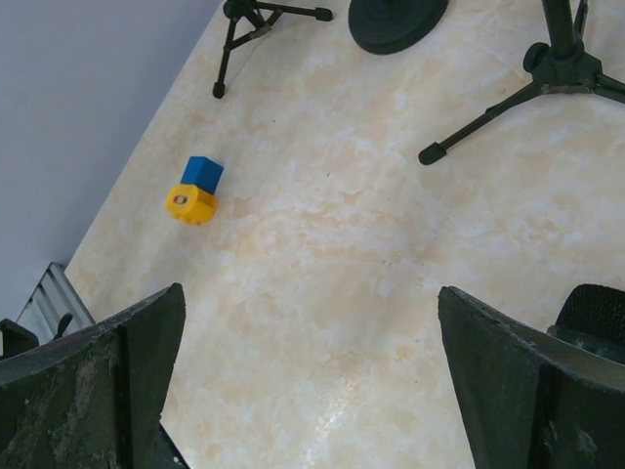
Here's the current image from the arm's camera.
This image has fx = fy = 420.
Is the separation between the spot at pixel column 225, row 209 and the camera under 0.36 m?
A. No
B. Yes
A

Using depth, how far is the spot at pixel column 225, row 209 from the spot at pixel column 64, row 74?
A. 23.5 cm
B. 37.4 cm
B

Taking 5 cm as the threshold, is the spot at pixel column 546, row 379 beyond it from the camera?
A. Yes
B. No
A

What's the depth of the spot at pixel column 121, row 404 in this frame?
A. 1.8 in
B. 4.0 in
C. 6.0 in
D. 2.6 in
B

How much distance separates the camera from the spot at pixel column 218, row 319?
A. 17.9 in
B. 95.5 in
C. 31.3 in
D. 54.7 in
A

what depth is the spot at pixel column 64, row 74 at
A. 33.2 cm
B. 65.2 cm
B

